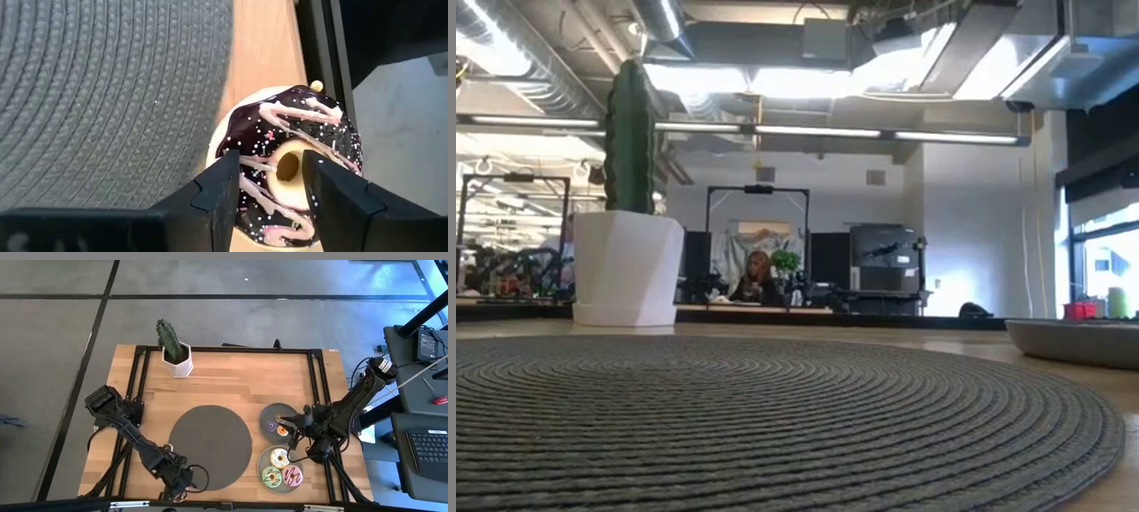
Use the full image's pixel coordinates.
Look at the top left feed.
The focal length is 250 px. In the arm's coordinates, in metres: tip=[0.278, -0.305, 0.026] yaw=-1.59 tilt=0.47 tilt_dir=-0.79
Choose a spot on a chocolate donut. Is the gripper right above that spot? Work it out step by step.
Chocolate donut: at (301, 131)
Going straight down, the gripper lands at: (263, 161)
Gap right in the image ≈ 0.013 m
Gap up in the image ≈ 0.013 m
Image right, in the arm's axes = (cos(yaw), sin(yaw)) = (cos(-1.59), sin(-1.59)) = (-0.019, -1.000)
Image up, in the arm's axes = (-sin(yaw), cos(yaw)) = (1.000, -0.019)
Move = gap right × image right + gap up × image up = 0.013 × (-0.019, -1.000) + 0.013 × (1.000, -0.019) = (0.013, -0.013) m
Goal = tip + move = (0.278, -0.305) + (0.013, -0.013) = (0.291, -0.318) m
Length of the move = √(0.013² + (-0.013)²) = 0.018 m
Lined up (within 0.02 m)? 0.018 < 0.02, so yes
